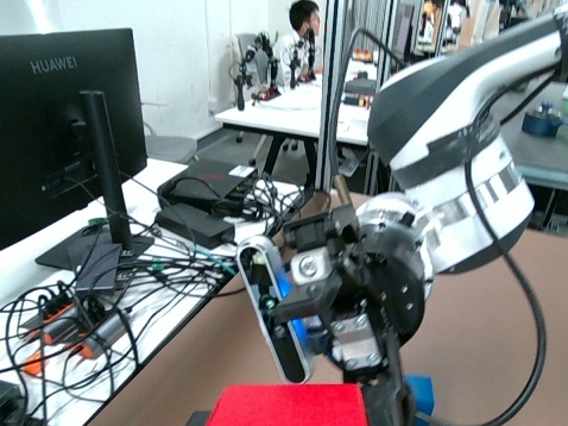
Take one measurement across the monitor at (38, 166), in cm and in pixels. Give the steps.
Physical size ≈ 43.6 cm
Endpoints: (31, 35), (44, 263)
Size in pixels = √((44 - 31)² + (263 - 35)²) = 228 px
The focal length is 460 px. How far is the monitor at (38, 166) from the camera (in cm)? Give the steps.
Depth = focal length · physical size / size in pixels = 460 · 43.6 / 228 = 88.0 cm
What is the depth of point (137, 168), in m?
1.148
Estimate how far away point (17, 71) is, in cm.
74.8
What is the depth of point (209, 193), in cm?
120.8
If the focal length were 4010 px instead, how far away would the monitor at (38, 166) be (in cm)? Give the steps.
Depth = focal length · physical size / size in pixels = 4010 · 43.6 / 228 = 766.8 cm
